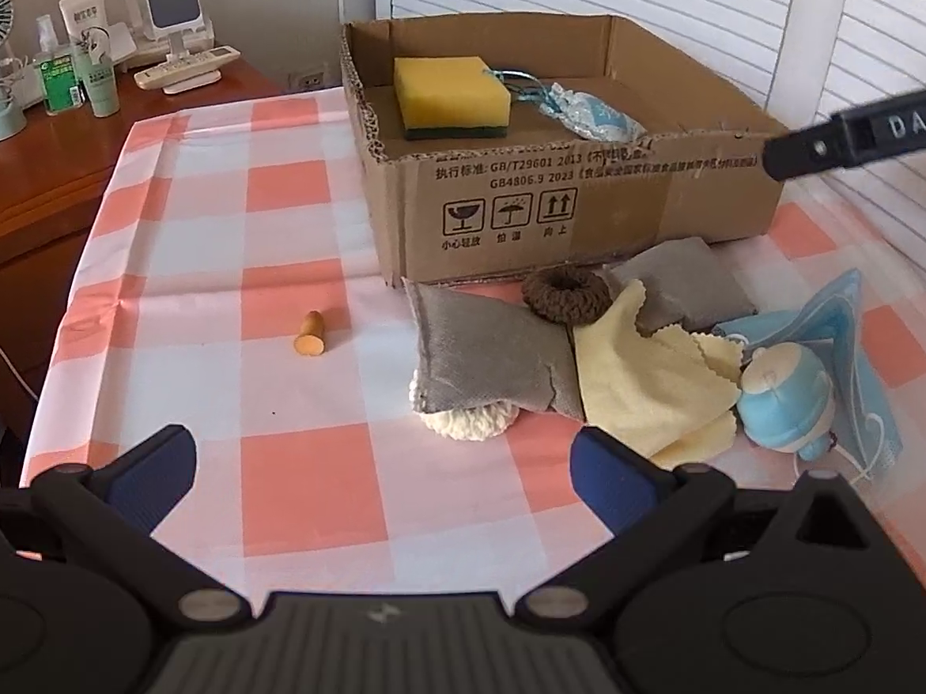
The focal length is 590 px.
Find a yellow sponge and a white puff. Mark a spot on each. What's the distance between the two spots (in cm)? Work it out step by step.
Yellow sponge: pixel (451, 96), depth ≈ 36.3 cm
White puff: pixel (470, 422), depth ≈ 22.7 cm
Offset across the image ≈ 17.7 cm
Depth offset = 36.3 − 22.7 = 13.6 cm
Distance = √(offset across the image² + depth offset²) = √(17.7² + 13.6²) = 22.3 cm
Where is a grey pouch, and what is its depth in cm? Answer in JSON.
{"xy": [485, 347], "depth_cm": 23.5}
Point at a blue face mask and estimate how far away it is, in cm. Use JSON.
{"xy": [851, 349], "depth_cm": 20.7}
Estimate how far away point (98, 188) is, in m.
0.524
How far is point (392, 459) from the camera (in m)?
0.230
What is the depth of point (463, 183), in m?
0.260
